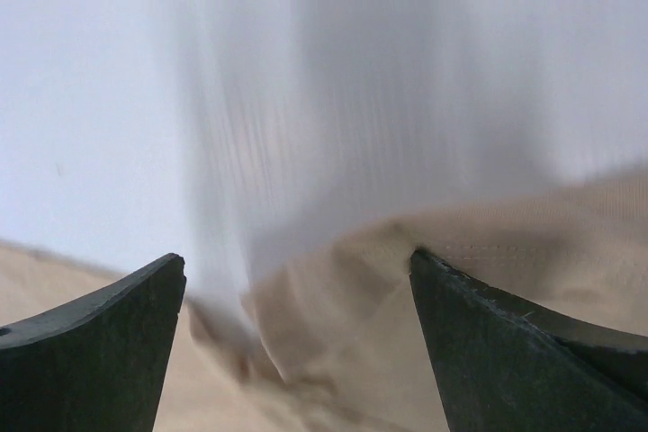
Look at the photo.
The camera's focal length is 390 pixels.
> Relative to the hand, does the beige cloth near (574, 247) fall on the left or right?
Right.
